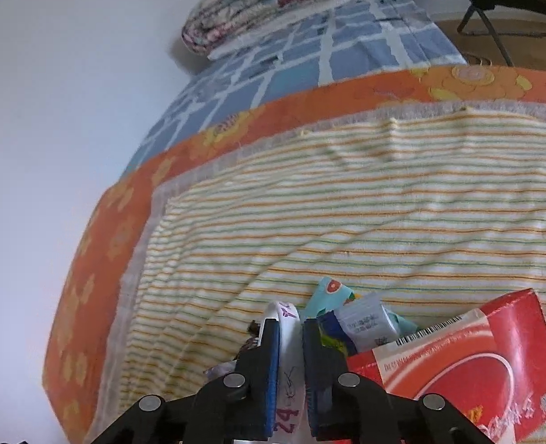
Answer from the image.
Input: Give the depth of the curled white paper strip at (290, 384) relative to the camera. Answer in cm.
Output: 9.5
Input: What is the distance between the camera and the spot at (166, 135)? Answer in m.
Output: 0.745
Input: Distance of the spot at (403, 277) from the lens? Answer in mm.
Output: 161
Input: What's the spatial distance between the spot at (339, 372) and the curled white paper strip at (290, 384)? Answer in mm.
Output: 28
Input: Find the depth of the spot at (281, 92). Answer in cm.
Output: 48.9
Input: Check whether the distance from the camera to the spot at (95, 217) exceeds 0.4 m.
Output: yes
